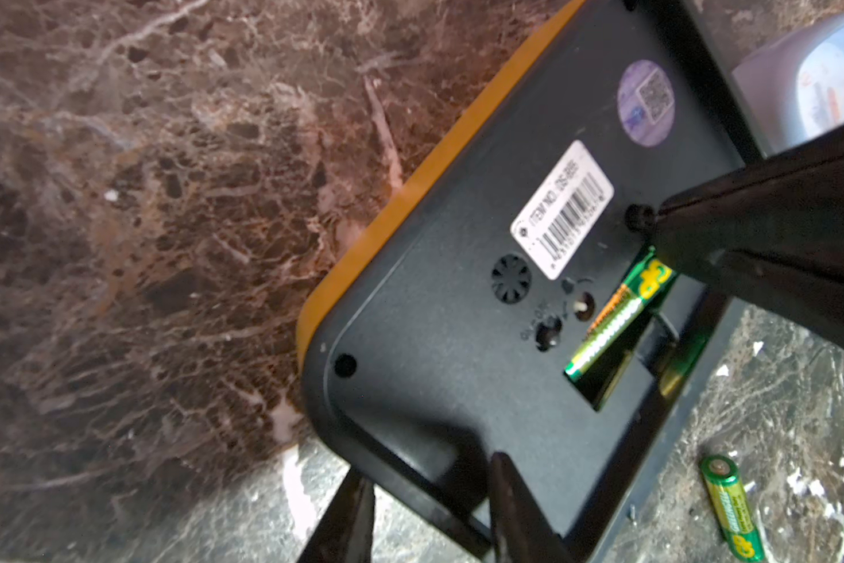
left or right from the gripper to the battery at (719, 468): right
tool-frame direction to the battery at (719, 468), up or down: down
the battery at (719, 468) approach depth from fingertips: 5.3 cm
